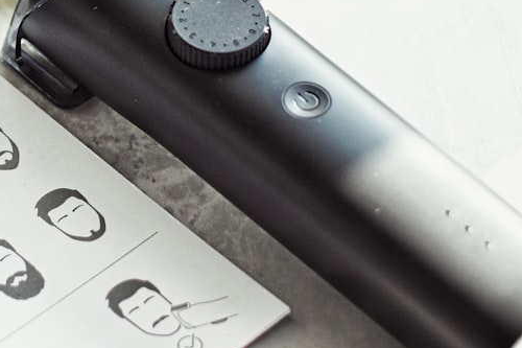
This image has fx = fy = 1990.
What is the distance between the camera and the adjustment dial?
Maybe 45.8cm.
